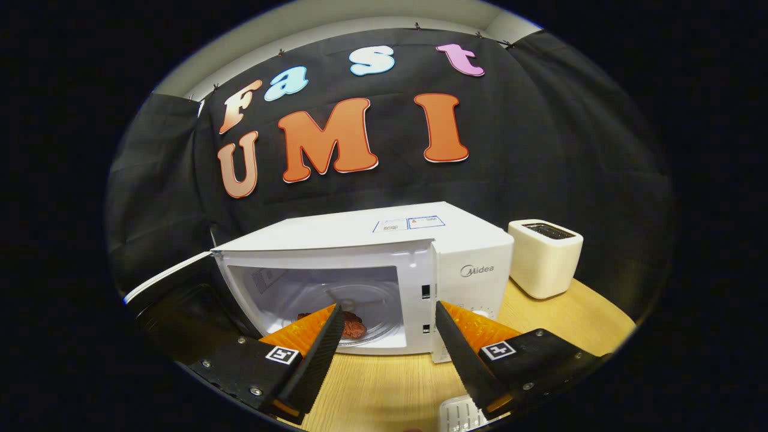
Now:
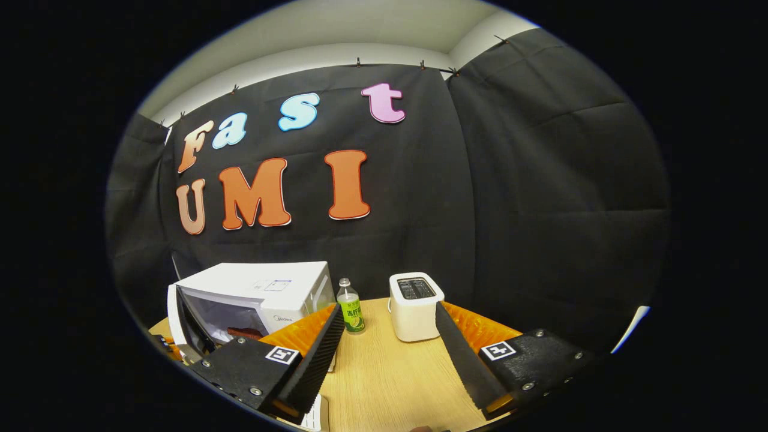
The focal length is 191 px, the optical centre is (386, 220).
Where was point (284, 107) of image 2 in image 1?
[352, 56]
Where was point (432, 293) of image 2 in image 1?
[569, 234]
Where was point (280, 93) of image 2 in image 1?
[342, 47]
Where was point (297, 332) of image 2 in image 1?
on the gripper
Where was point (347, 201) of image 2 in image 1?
[444, 142]
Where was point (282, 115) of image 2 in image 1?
[352, 63]
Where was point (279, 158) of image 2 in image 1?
[359, 98]
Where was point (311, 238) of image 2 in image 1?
[399, 185]
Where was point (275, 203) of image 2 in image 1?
[357, 144]
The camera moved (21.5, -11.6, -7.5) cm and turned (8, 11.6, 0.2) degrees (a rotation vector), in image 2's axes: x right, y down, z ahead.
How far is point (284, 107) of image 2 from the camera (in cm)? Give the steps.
Same point in image 1: (352, 56)
Lens distortion: too large to triangulate
Depth ≈ 62.6 cm
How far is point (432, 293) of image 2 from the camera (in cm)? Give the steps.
Same point in image 1: (569, 234)
Lens distortion: too large to triangulate
Depth ≈ 39.5 cm
